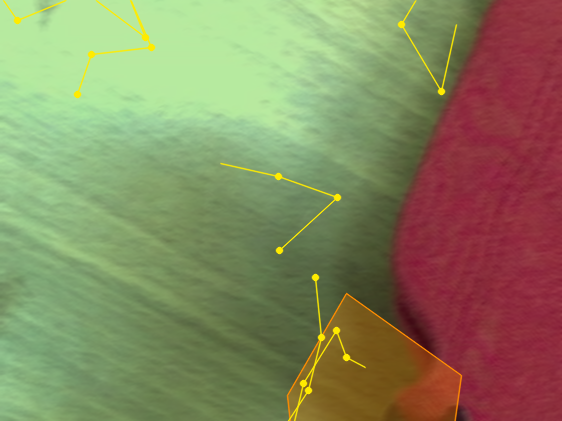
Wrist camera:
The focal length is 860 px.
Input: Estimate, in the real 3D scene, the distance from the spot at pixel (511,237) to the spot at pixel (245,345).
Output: About 0.060 meters apart.
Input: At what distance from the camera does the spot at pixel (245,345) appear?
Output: 0.177 meters, roughly.
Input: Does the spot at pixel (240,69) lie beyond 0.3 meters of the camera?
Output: No.
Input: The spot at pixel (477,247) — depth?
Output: The spot at pixel (477,247) sits about 0.179 meters away.
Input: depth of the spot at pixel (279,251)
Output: Approximately 0.177 meters.
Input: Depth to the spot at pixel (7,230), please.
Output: Looks like 0.171 meters.
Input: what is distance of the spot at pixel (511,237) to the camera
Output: About 0.179 meters.
